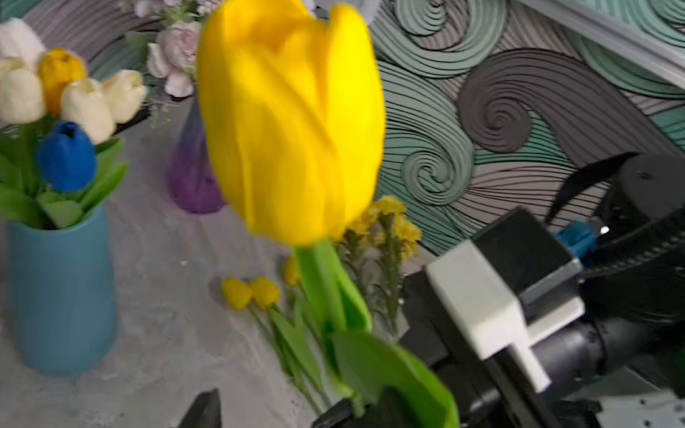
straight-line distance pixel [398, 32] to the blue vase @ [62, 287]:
57.6 centimetres
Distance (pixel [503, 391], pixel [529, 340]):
4.8 centimetres
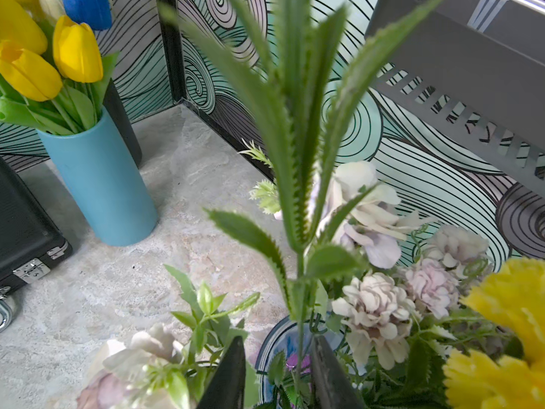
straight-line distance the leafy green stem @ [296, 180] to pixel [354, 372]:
11.4 centimetres
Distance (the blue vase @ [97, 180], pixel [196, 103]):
43.1 centimetres
